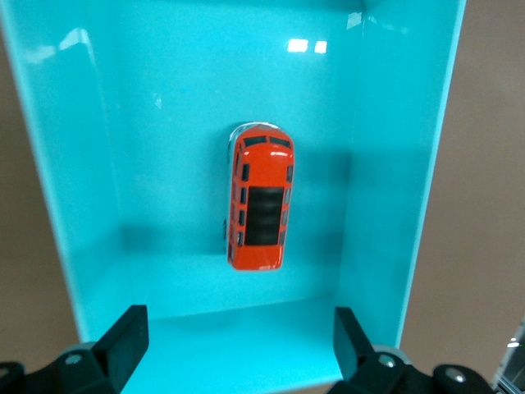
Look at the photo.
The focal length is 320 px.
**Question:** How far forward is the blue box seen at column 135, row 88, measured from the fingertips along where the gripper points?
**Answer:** 4.0 inches

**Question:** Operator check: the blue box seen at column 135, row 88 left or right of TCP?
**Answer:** left

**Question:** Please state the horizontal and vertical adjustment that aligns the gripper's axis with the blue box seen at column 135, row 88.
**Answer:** left 3.5 inches, up 5.3 inches

